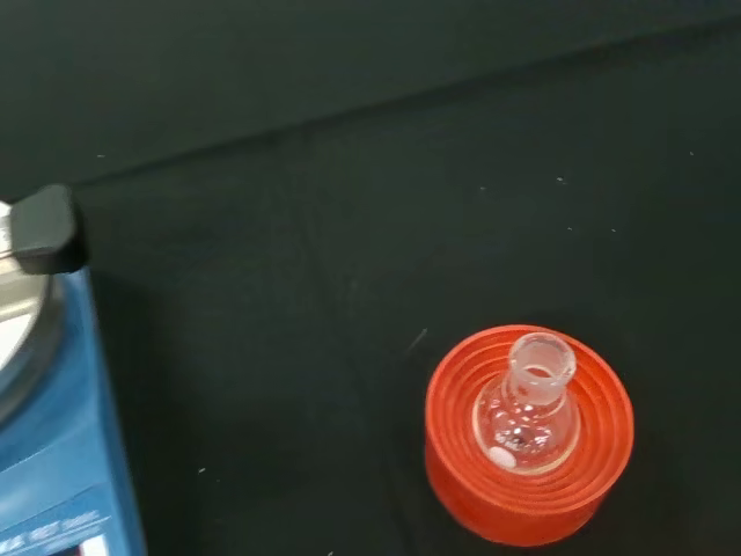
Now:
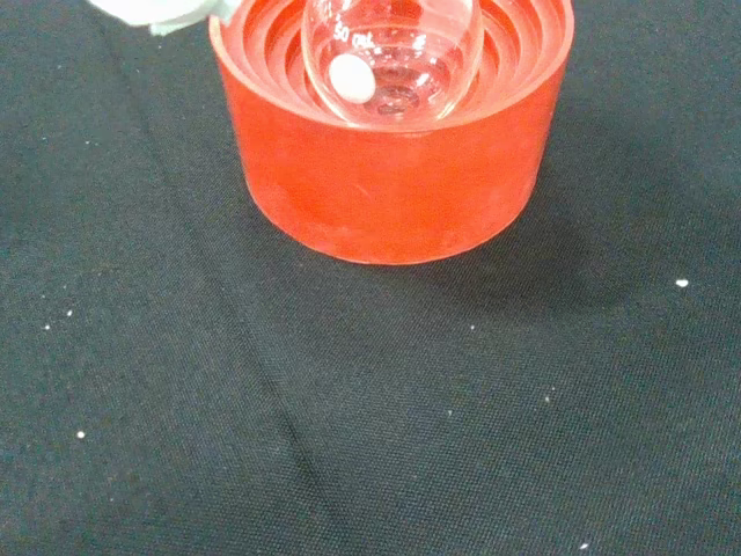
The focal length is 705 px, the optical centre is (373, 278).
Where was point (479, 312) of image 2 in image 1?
out of view
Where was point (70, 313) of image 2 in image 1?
[333, 553]
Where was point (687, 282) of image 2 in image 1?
out of view
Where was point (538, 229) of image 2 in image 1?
[601, 534]
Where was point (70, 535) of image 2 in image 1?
out of view
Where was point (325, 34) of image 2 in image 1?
[490, 423]
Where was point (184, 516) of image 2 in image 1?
out of view
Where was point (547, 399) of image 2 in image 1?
out of view
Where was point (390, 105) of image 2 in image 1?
[522, 468]
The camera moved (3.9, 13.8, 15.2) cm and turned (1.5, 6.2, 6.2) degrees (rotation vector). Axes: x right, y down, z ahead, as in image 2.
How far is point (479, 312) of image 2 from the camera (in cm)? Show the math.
Match in image 1: out of view, so can't triangulate
Estimated depth ≈ 18.8 cm
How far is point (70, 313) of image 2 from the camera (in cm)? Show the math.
Match in image 1: (333, 553)
Lens distortion: small
Corrected for the turn = (333, 553) rotated by (-1.5, -6.2, -6.2) degrees = (287, 584)
Shift in y = 584 - 313 = 271 px
Pixels from centre = 584 - 278 = 306 px
Depth = (focal length × move down - pixels from centre × move ahead) / shift = (705 × 13.8 - 306 × 15.2) / 271 = (9729 - 4651.2) / 271 = 5077.8 / 271 = 18.7 cm
